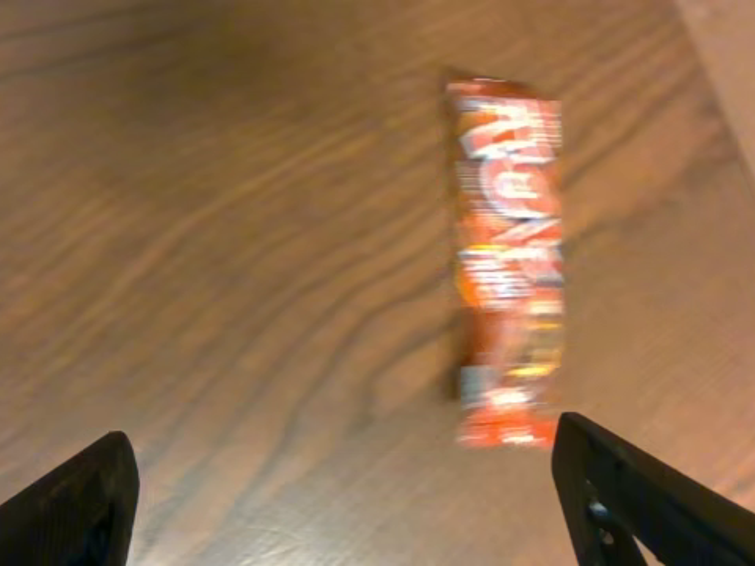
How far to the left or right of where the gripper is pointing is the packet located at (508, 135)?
91 mm to the right.
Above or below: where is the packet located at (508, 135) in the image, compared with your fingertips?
Above.
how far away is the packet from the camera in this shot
About 262 mm.
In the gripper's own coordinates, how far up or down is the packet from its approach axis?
30 mm up.
